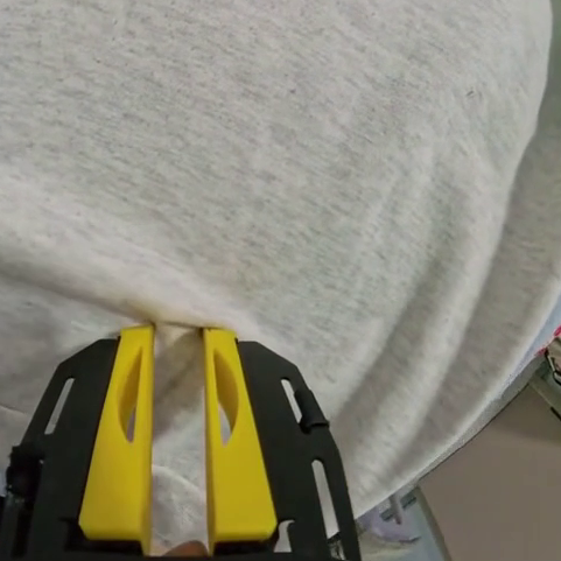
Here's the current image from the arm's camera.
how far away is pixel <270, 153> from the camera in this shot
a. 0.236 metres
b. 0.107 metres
a
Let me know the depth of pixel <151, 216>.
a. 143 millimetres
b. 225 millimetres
b
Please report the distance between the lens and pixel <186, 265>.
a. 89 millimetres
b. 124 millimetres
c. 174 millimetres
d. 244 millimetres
d
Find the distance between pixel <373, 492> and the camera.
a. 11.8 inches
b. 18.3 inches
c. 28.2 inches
a
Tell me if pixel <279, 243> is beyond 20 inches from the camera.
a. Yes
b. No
b
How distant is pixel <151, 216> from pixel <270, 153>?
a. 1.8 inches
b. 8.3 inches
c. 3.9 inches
c
